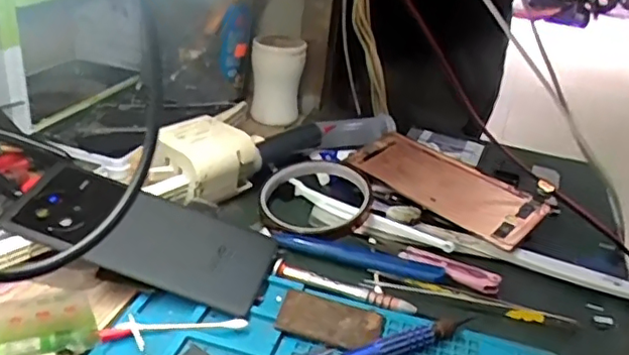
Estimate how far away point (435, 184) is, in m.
0.495
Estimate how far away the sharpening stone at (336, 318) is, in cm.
36.0
